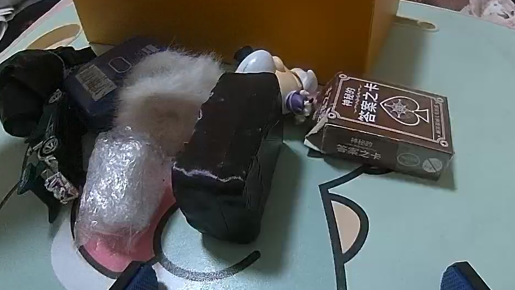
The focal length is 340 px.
[request] To get to the brown card box at x=380, y=124, must the dark block at x=221, y=176 move right or left in the picture?
[reply] Right.
[request] Up or down: where is the dark block at x=221, y=176 in the image relative to the brown card box at x=380, y=124?
[reply] Down.
